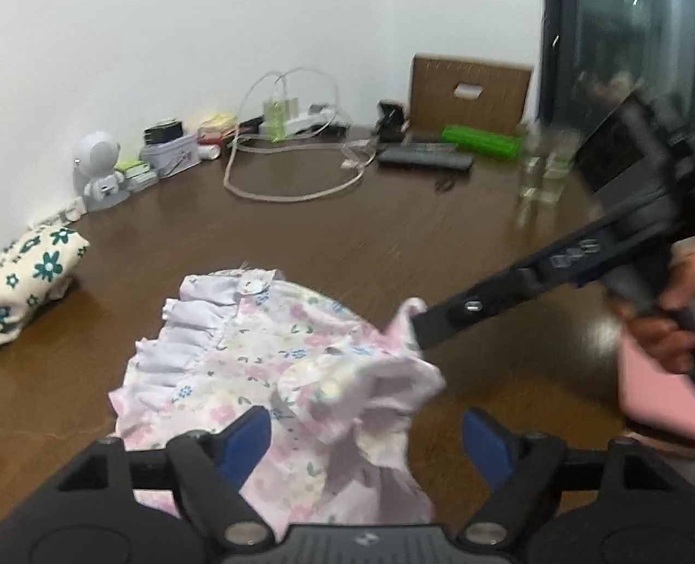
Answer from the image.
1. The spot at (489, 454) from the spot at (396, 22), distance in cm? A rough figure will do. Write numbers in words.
one hundred sixty-three centimetres
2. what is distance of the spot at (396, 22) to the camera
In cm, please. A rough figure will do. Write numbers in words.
one hundred thirty-four centimetres
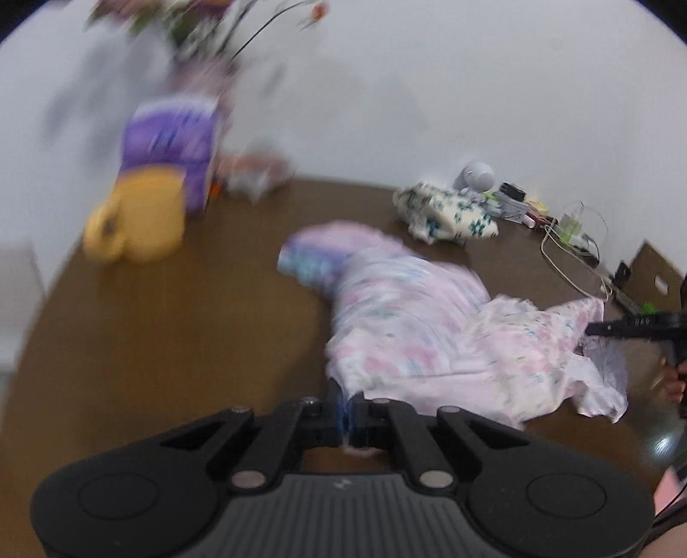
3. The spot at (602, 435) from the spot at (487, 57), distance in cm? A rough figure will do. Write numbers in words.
eighty-three centimetres
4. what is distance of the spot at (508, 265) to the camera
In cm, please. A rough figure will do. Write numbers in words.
fifty-five centimetres
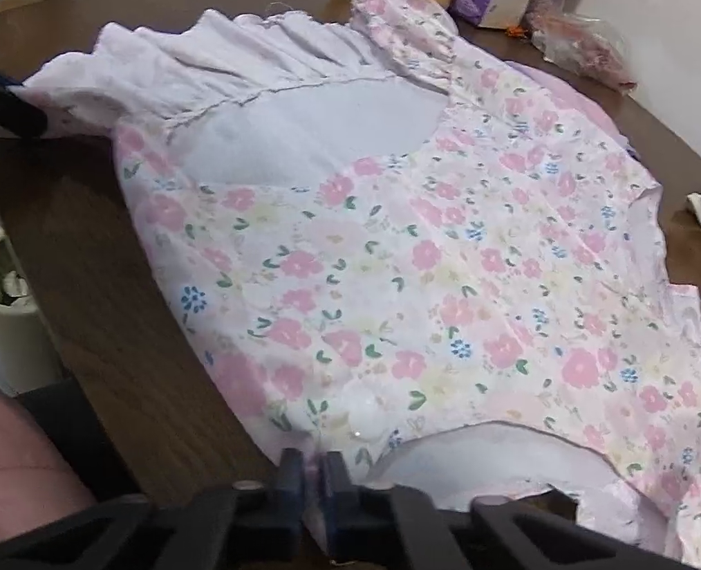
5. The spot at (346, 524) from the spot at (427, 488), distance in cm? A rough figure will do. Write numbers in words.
ten centimetres
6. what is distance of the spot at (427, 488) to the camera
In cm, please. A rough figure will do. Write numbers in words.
eighteen centimetres
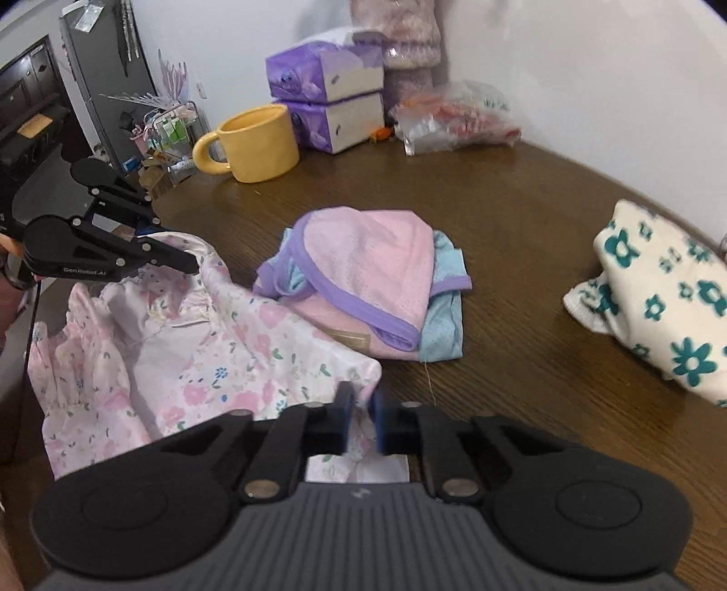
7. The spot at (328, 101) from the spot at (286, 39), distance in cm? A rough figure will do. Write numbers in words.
fifty-four centimetres
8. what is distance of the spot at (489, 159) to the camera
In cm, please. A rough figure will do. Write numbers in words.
thirty-seven centimetres
